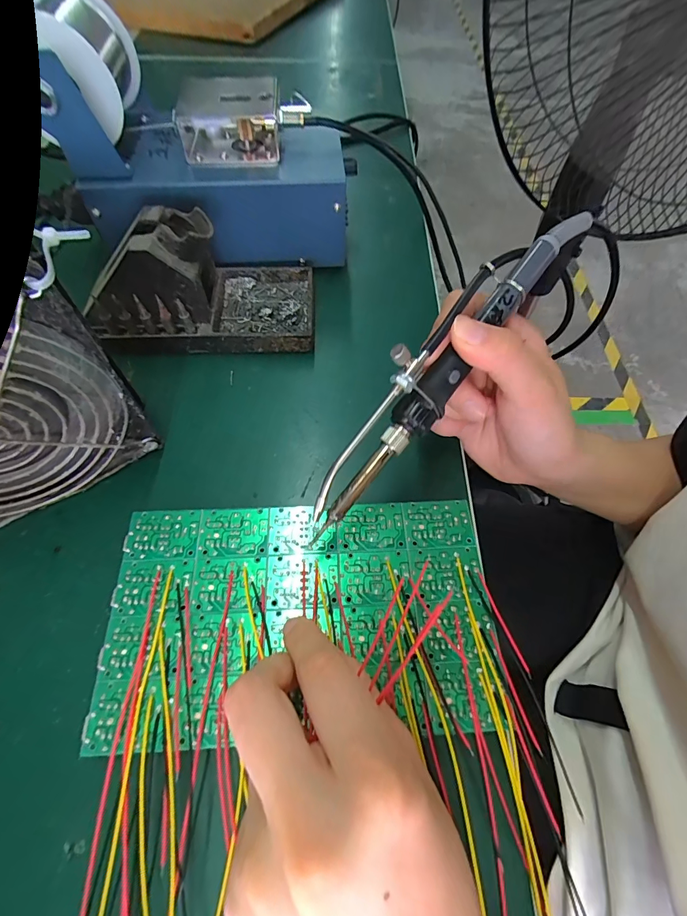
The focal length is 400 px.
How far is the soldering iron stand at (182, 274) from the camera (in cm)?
26.8
